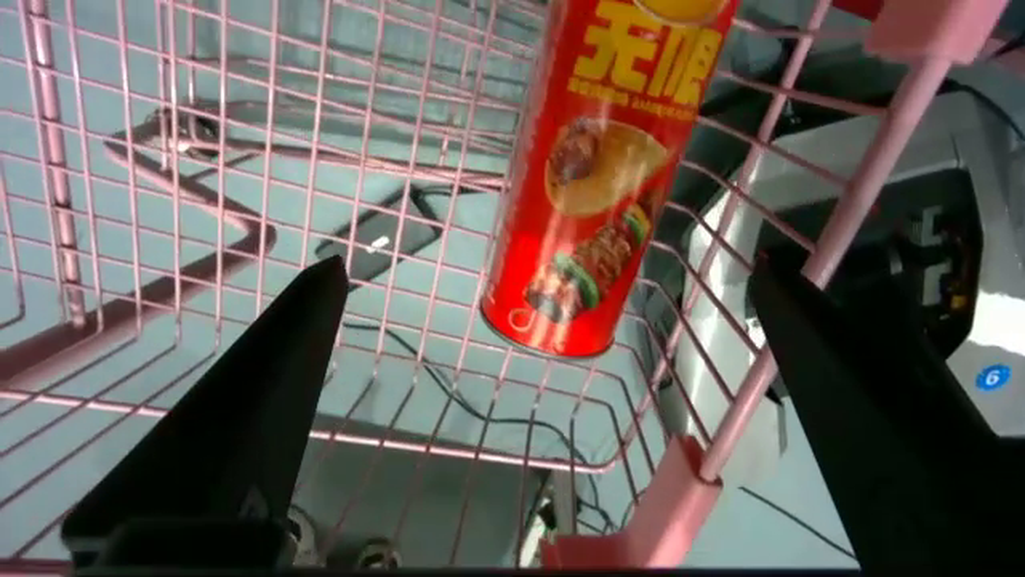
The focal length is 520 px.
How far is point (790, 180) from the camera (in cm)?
66.5
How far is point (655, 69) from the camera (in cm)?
17.8
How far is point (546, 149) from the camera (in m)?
0.202
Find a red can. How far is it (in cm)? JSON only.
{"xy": [625, 69], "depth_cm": 17.9}
